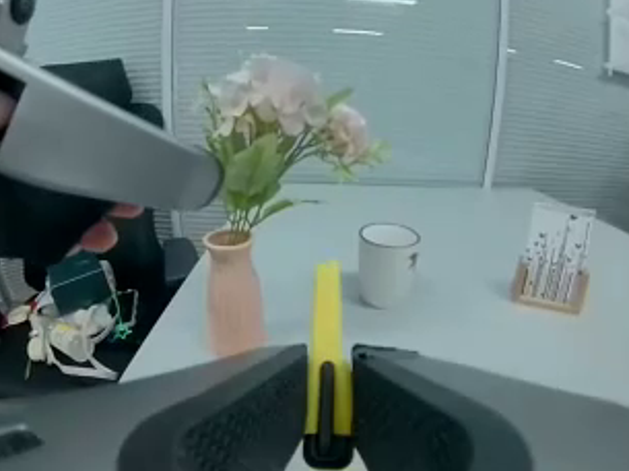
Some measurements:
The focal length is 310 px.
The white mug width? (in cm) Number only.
7
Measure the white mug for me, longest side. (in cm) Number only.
11
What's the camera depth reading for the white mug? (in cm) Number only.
36
